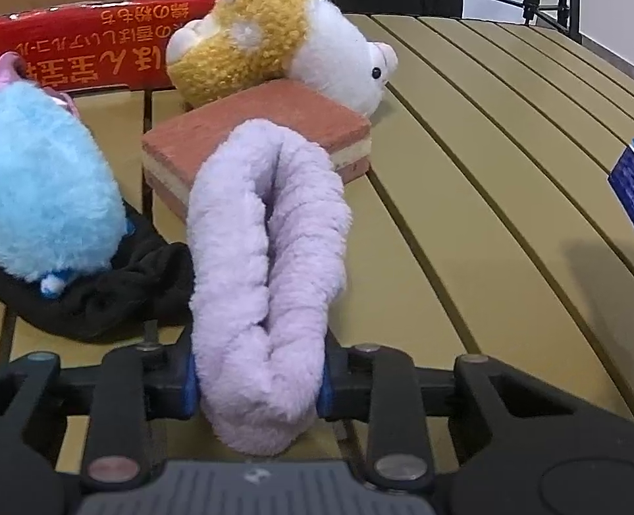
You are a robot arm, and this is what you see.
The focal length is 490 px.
Q1. Pixel (158, 153) — depth?
A1. 216 millimetres

Q2. What's the distance from my viewpoint to pixel (465, 97)?
A2. 358 millimetres

Q3. Is pixel (191, 243) nearer to the camera than pixel (282, 107), or the other way round?
A3. pixel (191, 243)

Q4. How much is the distance from pixel (281, 292) to pixel (622, 101)?
A4. 456 millimetres

Q5. Now find how far pixel (289, 297) is from pixel (465, 97).
A5. 298 millimetres

Q6. Is pixel (622, 101) at less than 870 millimetres from the camera? Yes or no?
A6. yes

Q7. camera to pixel (289, 297) distance pls
A7. 122 millimetres

Q8. Check: pixel (281, 292) nearer than 60 millimetres to camera? Yes or no?
A8. no

